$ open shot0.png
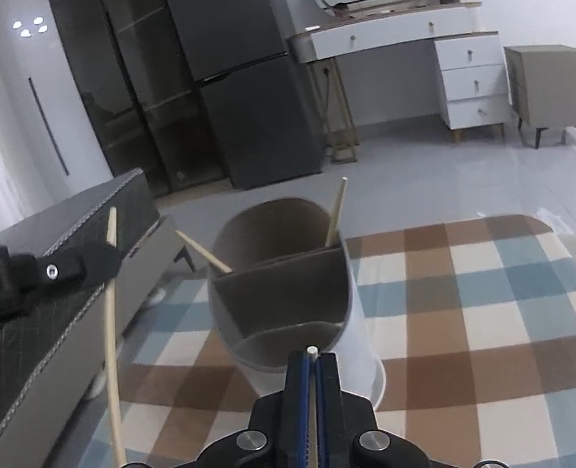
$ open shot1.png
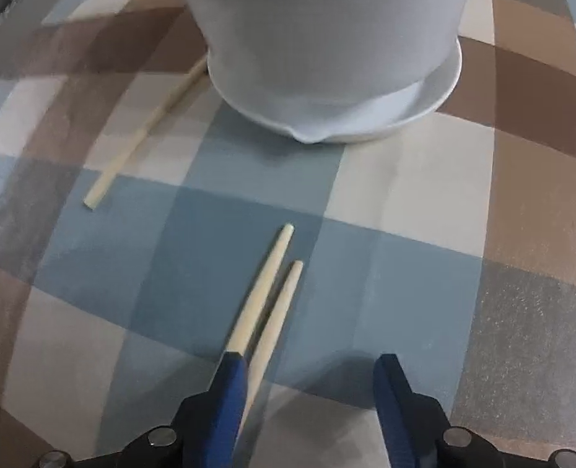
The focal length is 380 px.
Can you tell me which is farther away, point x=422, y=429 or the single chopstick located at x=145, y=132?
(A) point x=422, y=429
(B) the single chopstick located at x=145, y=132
B
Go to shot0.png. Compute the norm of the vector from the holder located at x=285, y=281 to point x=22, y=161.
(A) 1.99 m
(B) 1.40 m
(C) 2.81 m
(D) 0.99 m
C
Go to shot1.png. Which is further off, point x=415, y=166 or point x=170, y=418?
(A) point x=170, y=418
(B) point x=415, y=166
B
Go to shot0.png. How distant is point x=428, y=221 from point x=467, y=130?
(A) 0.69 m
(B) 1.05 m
B
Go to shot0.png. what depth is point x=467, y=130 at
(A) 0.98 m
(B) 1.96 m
B
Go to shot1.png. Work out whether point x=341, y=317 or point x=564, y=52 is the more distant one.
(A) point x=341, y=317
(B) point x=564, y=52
B
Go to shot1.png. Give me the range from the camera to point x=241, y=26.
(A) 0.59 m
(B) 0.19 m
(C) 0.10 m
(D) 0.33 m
C
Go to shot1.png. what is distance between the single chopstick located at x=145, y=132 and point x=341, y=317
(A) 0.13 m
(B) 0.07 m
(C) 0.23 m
A
